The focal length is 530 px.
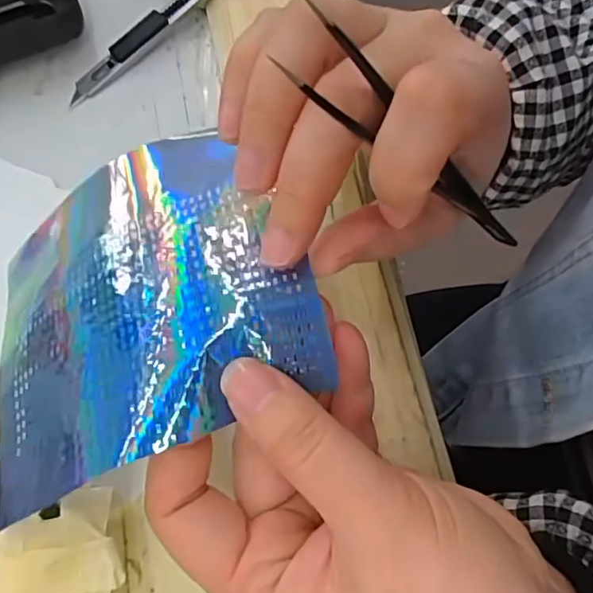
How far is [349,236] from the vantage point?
0.524 feet

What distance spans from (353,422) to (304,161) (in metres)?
0.085

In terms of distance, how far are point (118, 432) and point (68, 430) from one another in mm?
21

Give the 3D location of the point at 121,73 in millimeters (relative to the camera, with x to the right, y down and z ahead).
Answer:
(-85, -110, 281)

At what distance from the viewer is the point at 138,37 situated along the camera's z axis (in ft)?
0.925

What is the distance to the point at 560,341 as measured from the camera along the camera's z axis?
9.46 inches

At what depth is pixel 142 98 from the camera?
27.7 cm

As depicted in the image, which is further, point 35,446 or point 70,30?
point 70,30

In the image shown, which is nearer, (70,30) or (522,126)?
(522,126)

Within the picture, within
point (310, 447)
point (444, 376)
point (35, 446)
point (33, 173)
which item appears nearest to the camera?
point (310, 447)

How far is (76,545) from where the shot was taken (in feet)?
0.556

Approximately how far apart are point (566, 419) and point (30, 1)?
13.01 inches

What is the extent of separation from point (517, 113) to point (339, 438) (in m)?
0.160

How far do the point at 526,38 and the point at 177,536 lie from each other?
0.726 ft

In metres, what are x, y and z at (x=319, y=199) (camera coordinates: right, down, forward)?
(0.007, -0.026, 0.147)

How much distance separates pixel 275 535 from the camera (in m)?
0.152

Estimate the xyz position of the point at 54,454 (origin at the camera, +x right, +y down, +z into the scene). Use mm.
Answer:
(-69, 46, 160)

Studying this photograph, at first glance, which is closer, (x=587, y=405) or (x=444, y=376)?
(x=587, y=405)

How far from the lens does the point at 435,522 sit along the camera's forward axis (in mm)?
131

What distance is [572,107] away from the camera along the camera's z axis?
0.744 ft

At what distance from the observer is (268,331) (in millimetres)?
156

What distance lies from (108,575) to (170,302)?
86 millimetres

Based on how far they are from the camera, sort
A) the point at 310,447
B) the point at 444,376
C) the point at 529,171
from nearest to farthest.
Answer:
the point at 310,447 → the point at 529,171 → the point at 444,376
